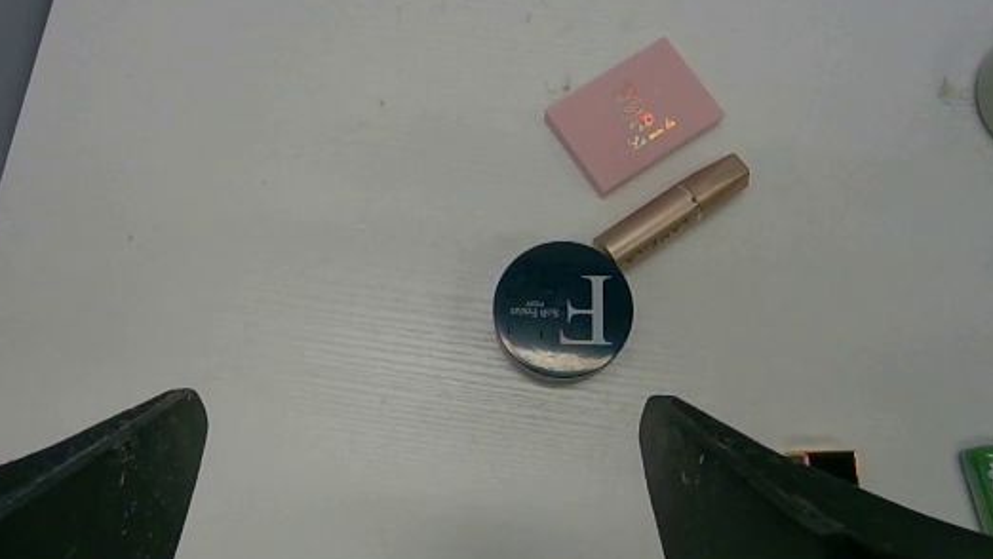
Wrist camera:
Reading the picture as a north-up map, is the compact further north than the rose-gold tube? No
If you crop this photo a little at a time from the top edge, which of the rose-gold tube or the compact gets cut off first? The rose-gold tube
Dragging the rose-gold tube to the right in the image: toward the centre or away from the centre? Away from the centre
